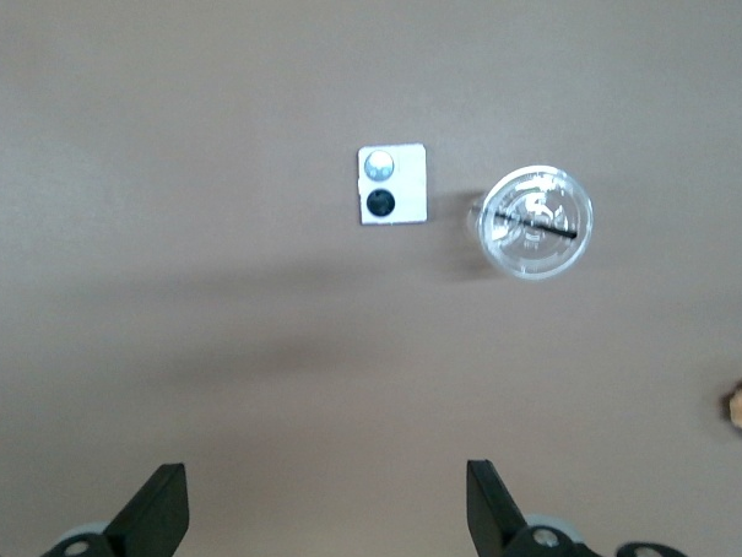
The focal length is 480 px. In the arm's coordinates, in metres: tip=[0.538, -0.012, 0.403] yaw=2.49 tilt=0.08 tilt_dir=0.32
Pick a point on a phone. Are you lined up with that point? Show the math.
Phone: at (393, 185)
Going straight down, the gripper lands at: (360, 285)
Offset right in the picture: about 0.038 m
Offset up in the picture: about 0.113 m
Picture right, in the arm's axes = (cos(yaw), sin(yaw)) = (cos(2.49), sin(2.49)) = (-0.795, 0.606)
Picture up, in the arm's axes = (-sin(yaw), cos(yaw)) = (-0.606, -0.795)
Move = offset right * picture right + offset up * picture up = 0.038 * (-0.795, 0.606) + 0.113 * (-0.606, -0.795) = (-0.099, -0.067) m
Target = tip + move = (0.538, -0.012) + (-0.099, -0.067) = (0.439, -0.079) m
Length of the move = sqrt((-0.099)^2 + (-0.067)^2) = 0.120 m
Lined up (within 0.02 m)? 0.120 >= 0.02, so no
